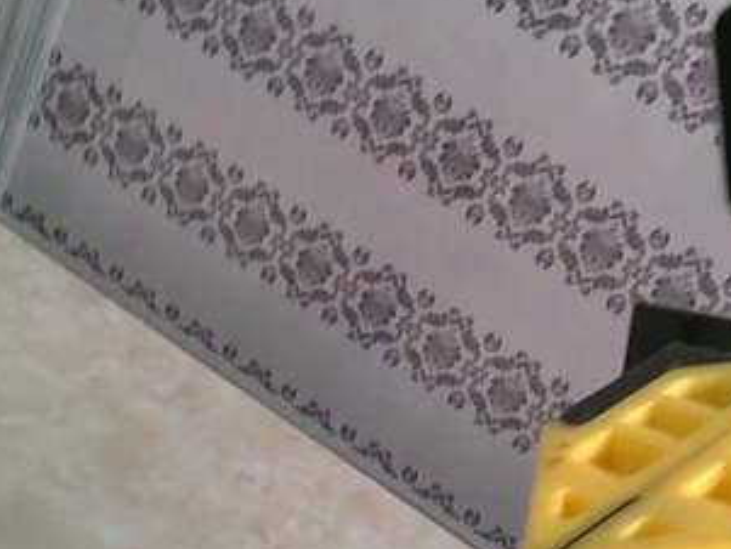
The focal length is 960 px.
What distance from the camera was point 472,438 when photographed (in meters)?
0.73

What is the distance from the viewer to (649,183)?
641 mm

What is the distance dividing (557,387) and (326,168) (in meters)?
0.24

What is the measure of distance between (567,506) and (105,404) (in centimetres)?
51.8

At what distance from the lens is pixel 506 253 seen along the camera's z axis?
690 millimetres

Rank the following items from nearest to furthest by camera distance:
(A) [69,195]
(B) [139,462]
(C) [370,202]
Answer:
(B) [139,462], (C) [370,202], (A) [69,195]

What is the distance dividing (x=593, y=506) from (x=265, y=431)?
1.810 ft

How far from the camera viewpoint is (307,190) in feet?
2.42

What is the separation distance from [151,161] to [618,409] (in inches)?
26.78

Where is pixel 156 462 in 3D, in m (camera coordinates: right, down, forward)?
(-0.125, 0.114, 0.581)

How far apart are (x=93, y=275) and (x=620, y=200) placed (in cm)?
42.7

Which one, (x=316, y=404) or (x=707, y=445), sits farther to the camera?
(x=316, y=404)

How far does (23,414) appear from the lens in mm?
567

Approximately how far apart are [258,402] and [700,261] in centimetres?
32.4

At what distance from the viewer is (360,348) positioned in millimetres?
751

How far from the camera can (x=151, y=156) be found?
78.5 cm

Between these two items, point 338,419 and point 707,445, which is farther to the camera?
point 338,419

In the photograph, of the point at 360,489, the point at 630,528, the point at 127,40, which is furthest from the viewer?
the point at 127,40

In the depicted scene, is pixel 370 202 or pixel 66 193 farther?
pixel 66 193

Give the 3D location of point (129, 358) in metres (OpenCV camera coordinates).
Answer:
(-0.160, 0.058, 0.664)

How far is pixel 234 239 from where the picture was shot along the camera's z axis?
2.537 ft

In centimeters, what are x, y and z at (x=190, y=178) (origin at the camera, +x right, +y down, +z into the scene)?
(-13.7, -7.5, 77.6)

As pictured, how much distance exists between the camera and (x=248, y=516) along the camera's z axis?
1.890 feet
